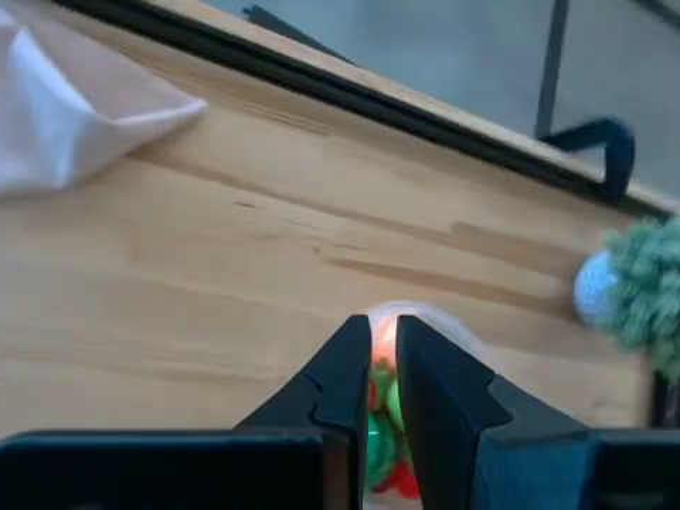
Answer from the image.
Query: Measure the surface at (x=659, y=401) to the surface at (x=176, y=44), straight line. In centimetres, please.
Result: That's roughly 67.7 centimetres.
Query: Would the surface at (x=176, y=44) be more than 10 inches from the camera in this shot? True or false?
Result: True
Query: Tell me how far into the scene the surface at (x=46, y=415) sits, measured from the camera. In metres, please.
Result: I'd estimate 0.322 metres.
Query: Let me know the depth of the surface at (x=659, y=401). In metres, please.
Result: Maybe 0.570 metres.
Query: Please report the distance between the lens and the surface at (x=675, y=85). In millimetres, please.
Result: The camera is 2035 millimetres from the surface at (x=675, y=85).
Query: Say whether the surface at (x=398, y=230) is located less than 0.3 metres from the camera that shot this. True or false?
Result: False
